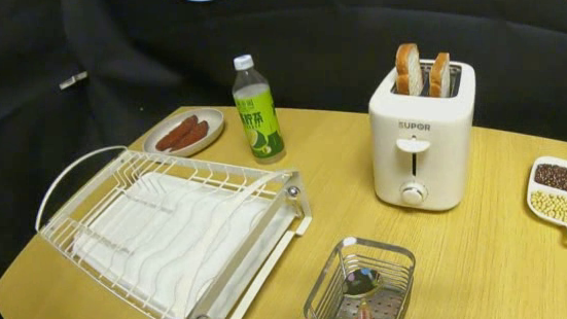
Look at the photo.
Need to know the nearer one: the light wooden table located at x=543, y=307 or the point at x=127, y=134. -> the light wooden table located at x=543, y=307
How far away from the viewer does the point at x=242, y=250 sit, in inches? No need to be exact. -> 13 in
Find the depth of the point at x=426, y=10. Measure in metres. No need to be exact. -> 0.56 m
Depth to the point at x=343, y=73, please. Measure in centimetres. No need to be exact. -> 72 cm
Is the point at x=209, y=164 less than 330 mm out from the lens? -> nope
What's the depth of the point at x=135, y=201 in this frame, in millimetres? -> 574 mm
